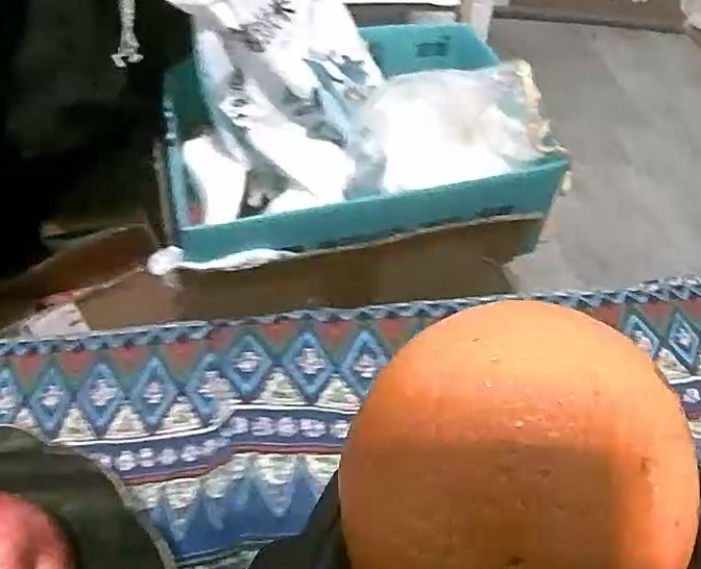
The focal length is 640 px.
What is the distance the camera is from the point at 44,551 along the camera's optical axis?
0.911 feet

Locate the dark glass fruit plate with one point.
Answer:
(4, 448)

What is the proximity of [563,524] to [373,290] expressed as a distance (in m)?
0.53

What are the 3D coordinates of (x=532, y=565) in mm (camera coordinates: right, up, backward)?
(22, -37, -75)

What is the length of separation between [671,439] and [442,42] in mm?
713

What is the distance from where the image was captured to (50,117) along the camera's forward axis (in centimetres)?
58.9

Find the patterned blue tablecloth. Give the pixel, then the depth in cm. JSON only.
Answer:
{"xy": [4, 396], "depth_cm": 37.0}

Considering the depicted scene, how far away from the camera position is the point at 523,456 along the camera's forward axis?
0.08m

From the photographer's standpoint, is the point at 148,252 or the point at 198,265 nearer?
the point at 198,265

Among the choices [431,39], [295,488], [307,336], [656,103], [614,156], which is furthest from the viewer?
[656,103]

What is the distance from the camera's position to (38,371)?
38.0 centimetres

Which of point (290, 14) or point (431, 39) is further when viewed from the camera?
point (431, 39)

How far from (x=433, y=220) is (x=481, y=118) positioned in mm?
110

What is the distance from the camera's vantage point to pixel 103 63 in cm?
54.9

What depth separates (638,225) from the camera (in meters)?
1.06

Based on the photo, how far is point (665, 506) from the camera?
0.08 meters

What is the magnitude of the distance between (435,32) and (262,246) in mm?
365

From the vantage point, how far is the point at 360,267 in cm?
57.5

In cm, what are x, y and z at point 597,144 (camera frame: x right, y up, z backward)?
(49.5, 29.5, -122.4)
